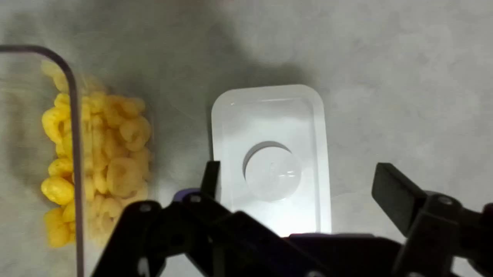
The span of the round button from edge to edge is 2.3 inches.
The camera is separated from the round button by 11.7 inches.
